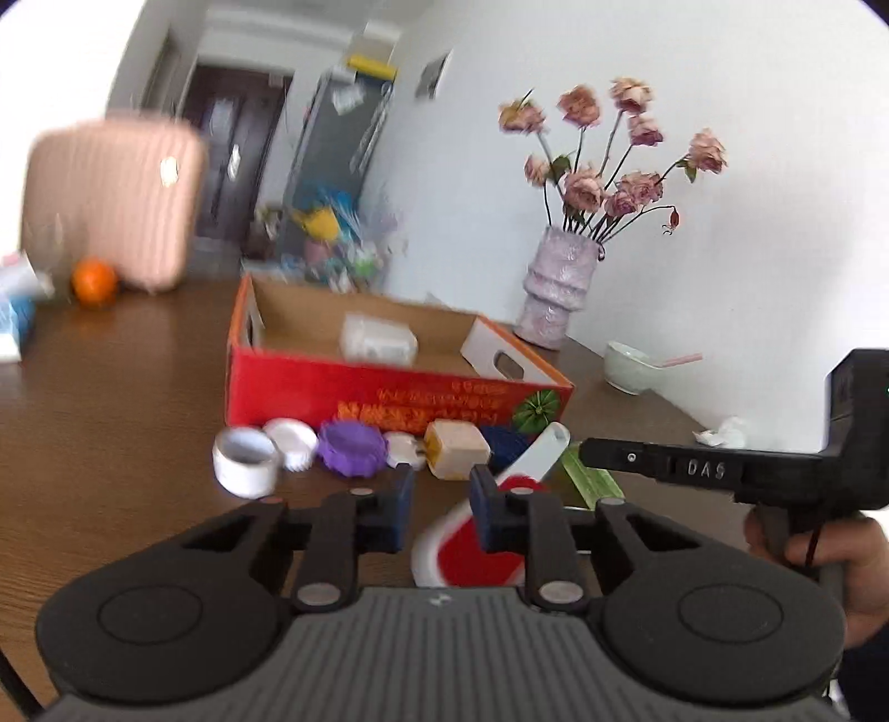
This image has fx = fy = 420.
[request] Test: the beige plug at column 455, row 447 width greater than 8.7 cm? True or false?
[reply] false
[request] Which one is more in the foreground, the white cap at column 291, row 441 or the pink suitcase at column 111, row 205?
[reply] the white cap
[request] How wide is the purple cap at column 353, row 447 from the gripper's point of view? (in centimetres)
[reply] 5.2 cm
[request] what is distance of the pale bowl at column 628, row 366 to the camera
(in centimetres)
[reply] 68.4 cm
[request] Which is closer to the camera if you compare the crumpled tissue at column 722, row 433 and the blue cap at column 503, row 441?
[reply] the blue cap
